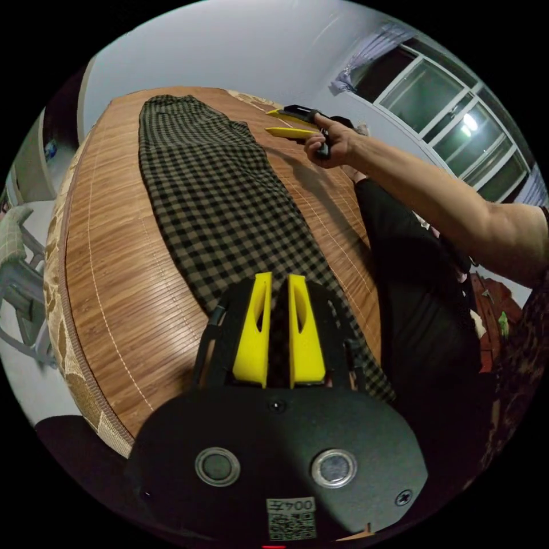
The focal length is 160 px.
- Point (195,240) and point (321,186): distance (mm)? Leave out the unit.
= 351
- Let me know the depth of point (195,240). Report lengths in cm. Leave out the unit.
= 15.5
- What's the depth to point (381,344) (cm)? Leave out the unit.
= 24.7
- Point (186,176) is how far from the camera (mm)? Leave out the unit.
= 177
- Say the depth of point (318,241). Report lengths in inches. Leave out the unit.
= 10.4
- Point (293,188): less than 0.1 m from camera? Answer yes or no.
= no
